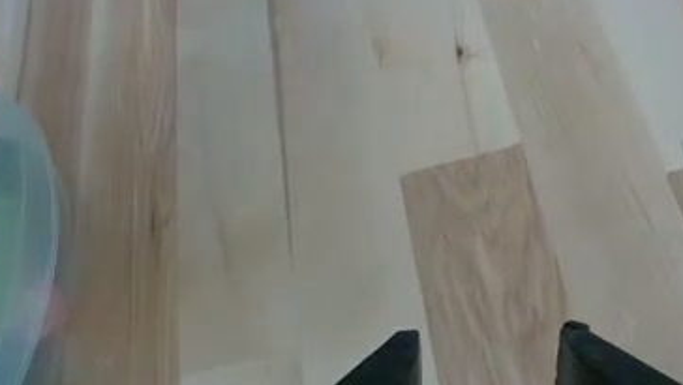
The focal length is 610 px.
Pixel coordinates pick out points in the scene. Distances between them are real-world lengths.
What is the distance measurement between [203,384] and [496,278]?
0.342 ft

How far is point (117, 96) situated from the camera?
28.7 cm

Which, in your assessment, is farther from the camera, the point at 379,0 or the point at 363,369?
the point at 379,0

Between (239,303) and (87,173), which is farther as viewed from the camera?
(87,173)

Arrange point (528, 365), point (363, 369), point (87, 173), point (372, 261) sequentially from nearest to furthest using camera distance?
point (363, 369) < point (528, 365) < point (372, 261) < point (87, 173)

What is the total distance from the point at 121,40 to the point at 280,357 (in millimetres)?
179

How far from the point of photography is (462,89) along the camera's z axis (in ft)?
0.77

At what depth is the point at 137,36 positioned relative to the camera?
30.2 cm

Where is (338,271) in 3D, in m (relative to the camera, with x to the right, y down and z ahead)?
(0.000, 0.028, 0.213)

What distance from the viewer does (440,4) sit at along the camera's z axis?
10.23 inches

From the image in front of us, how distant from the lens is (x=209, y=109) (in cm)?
26.7

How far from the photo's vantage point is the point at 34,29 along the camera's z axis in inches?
12.83

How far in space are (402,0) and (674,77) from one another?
116mm

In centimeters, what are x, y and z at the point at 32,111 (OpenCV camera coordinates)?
(-13.6, -3.5, 29.7)

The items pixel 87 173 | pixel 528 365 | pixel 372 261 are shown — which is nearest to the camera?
pixel 528 365

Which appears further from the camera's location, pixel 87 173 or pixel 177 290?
pixel 87 173

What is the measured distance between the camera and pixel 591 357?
0.08m

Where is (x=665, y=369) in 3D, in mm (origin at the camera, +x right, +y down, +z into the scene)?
(96, 52, 165)

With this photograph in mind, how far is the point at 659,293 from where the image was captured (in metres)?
0.18

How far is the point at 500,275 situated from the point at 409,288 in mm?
30

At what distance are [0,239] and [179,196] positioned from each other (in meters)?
0.07

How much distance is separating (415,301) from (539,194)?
0.06m

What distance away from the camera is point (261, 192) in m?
0.24
